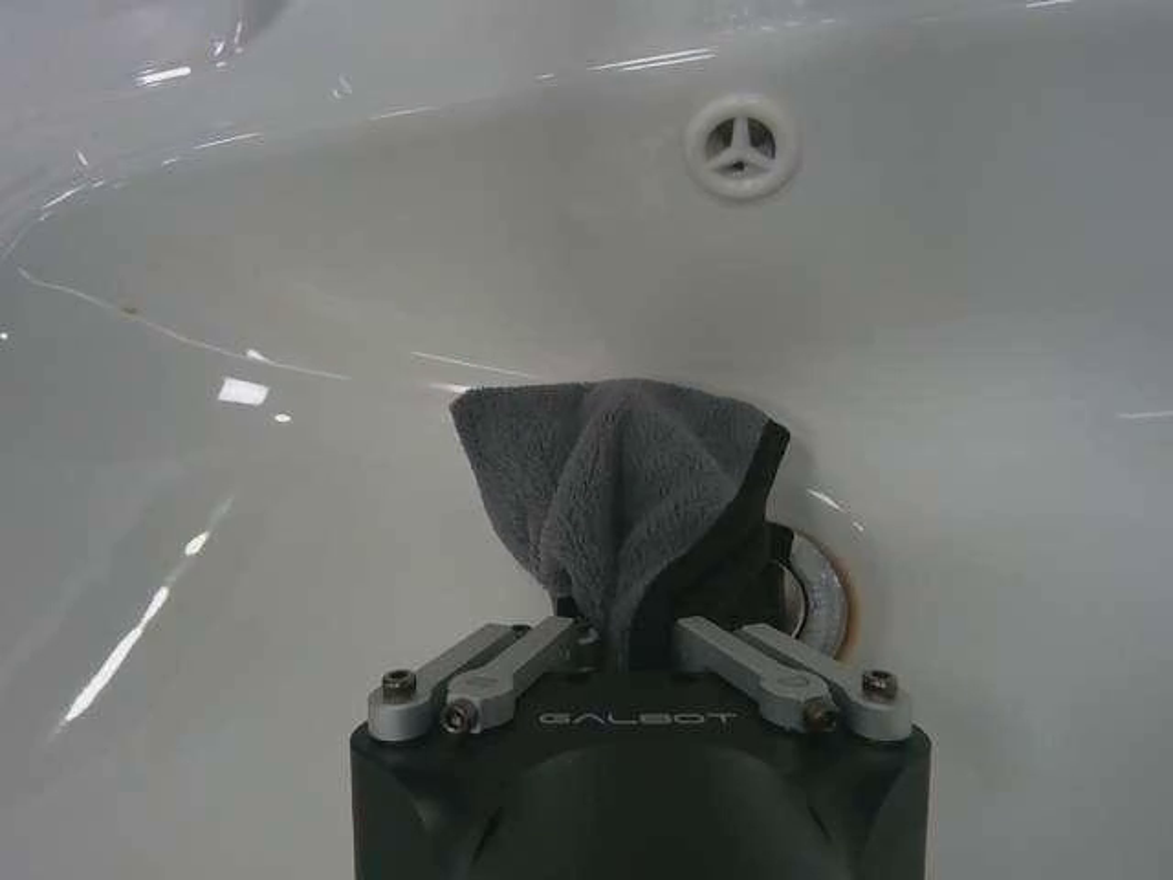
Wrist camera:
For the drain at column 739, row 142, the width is 1 in.
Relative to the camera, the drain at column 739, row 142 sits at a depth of 7 in.
